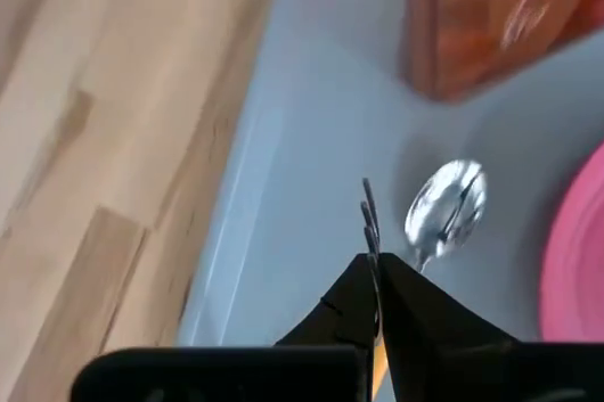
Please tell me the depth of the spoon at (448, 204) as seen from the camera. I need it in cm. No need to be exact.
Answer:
23 centimetres
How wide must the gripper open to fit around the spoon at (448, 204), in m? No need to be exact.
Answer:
0.04 metres
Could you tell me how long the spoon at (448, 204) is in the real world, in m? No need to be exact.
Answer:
0.07 metres
